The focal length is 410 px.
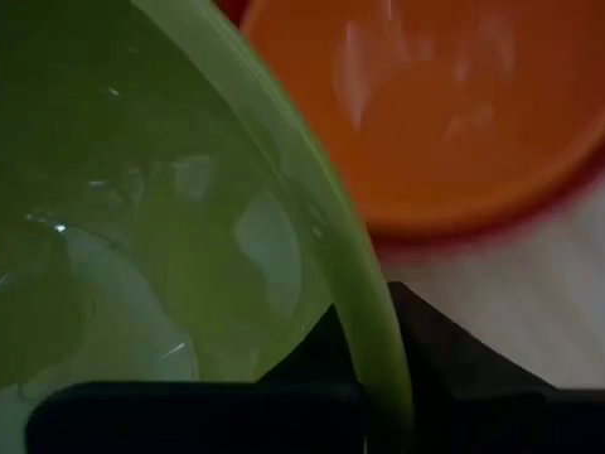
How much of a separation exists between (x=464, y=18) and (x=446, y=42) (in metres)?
0.016

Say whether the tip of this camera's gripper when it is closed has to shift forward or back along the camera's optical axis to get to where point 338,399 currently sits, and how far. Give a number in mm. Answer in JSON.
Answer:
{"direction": "back", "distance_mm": 71}

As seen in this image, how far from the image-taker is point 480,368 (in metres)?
0.060

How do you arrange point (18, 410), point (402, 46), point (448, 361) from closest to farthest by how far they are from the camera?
point (448, 361) < point (18, 410) < point (402, 46)

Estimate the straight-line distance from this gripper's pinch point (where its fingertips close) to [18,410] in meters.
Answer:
0.142

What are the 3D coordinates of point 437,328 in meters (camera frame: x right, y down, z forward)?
(0.025, 0.019, 0.075)

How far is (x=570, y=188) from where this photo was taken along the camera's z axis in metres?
0.175

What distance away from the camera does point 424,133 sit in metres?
0.245

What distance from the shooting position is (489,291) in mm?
253

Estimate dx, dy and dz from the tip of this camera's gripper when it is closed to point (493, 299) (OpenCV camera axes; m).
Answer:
(0.102, 0.027, 0.143)

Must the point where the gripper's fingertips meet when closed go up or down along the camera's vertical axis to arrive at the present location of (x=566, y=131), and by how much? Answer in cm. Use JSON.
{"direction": "up", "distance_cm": 6.3}

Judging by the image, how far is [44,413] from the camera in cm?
3.8

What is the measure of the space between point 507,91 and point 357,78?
0.302ft

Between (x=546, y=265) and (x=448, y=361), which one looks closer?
(x=448, y=361)

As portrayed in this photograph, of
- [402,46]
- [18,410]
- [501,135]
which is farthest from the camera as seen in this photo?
[402,46]

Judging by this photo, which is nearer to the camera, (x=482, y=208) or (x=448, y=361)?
(x=448, y=361)

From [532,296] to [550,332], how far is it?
0.074ft

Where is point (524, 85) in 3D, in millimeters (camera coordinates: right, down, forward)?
(121, -77, 213)

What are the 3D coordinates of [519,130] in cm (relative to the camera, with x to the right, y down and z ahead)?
(11.3, -5.0, 20.4)

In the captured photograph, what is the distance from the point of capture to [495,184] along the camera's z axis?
18.9 centimetres

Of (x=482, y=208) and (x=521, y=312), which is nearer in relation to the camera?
(x=482, y=208)

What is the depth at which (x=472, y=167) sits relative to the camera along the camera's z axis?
211mm

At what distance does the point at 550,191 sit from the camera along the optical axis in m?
0.178

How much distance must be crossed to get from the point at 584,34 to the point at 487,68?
5.4cm

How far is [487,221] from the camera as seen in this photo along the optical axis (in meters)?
0.183

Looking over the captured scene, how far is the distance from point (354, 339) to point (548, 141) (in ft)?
0.553

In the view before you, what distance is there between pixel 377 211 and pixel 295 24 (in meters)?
0.142
